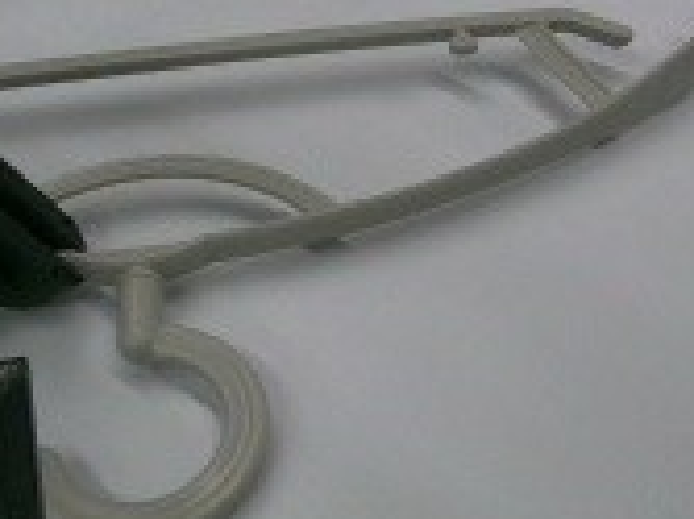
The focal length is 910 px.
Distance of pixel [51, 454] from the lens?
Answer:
Approximately 9.0 in.
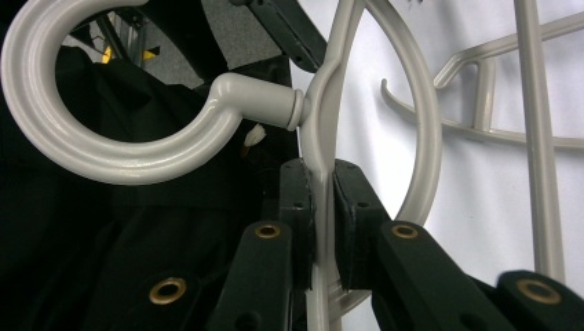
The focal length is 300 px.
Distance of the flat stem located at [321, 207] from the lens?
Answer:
Approximately 3.5 in.
